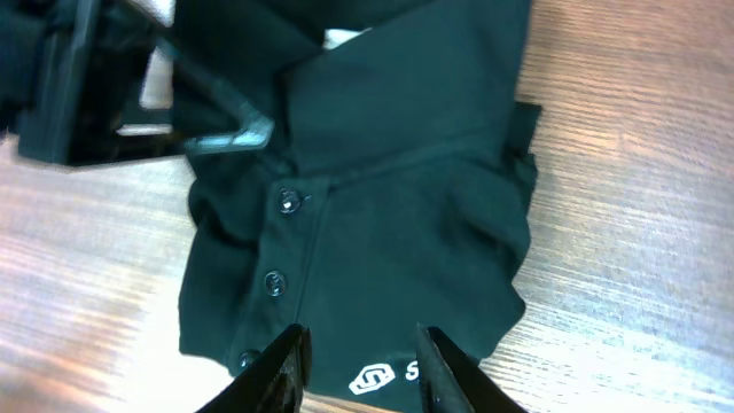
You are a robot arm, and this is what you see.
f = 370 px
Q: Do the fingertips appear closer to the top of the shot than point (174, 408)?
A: yes
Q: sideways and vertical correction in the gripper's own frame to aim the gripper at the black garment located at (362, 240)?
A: left 0.1cm / down 2.2cm
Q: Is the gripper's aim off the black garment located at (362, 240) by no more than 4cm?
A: yes
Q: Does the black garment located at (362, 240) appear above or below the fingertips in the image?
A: above
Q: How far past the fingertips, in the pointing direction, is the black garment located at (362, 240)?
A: 9.0cm
